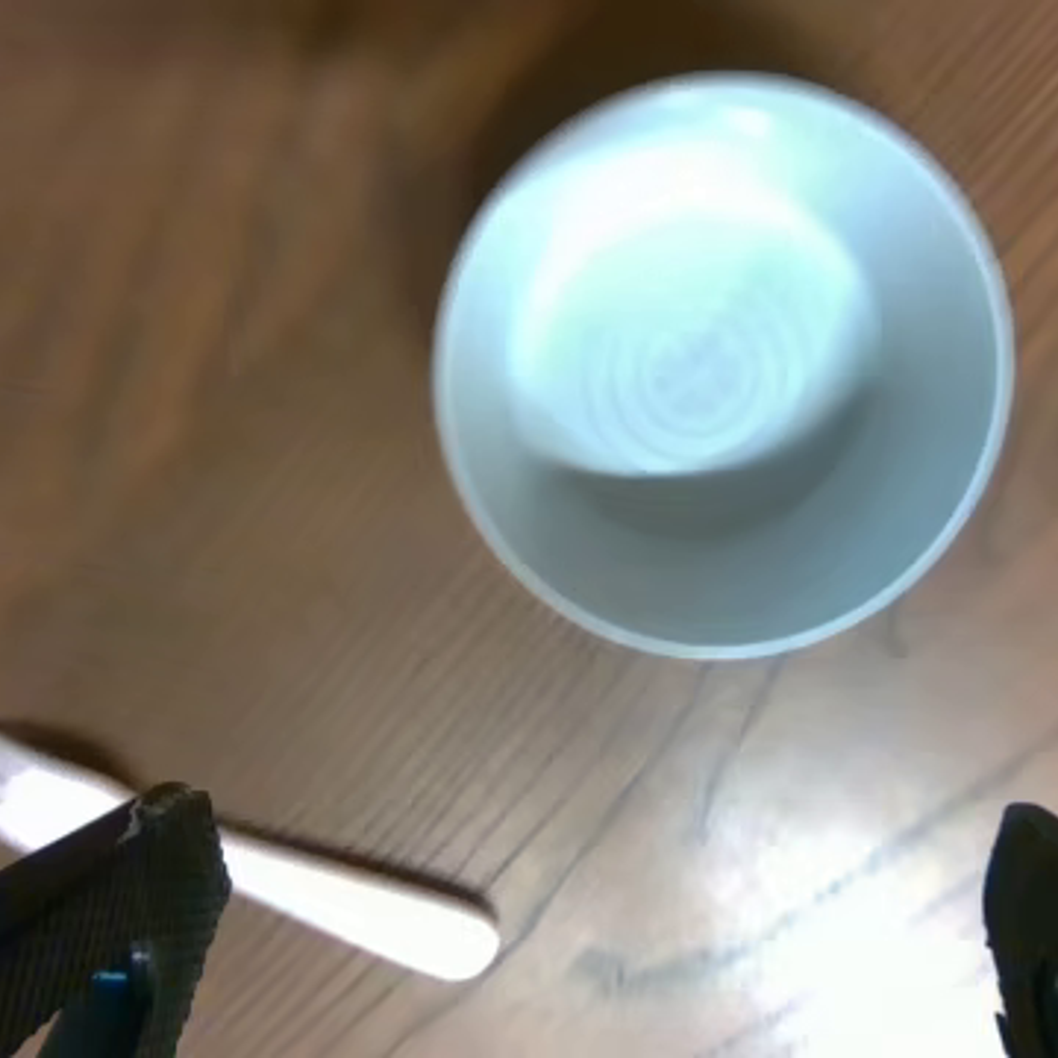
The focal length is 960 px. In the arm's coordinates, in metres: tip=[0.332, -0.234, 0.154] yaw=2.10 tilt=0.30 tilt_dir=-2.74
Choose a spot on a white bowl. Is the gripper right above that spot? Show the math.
White bowl: pixel (727, 312)
Where the gripper would land: (572, 615)
Offset right in the picture ≈ 0.039 m
Offset up in the picture ≈ 0.069 m
Picture right, in the arm's axes = (cos(yaw), sin(yaw)) = (cos(2.10), sin(2.10)) = (-0.505, 0.863)
Picture up, in the arm's axes = (-sin(yaw), cos(yaw)) = (-0.863, -0.505)
Move = offset right · picture right + offset up · picture up = 0.039 · (-0.505, 0.863) + 0.069 · (-0.863, -0.505) = (-0.079, -0.001) m
Goal = tip + move = (0.332, -0.234) + (-0.079, -0.001) = (0.253, -0.235) m
Length of the move = √((-0.079)² + (-0.001)²) = 0.079 m
Lined up (within 0.02 m)? 0.079 ≥ 0.02, so no
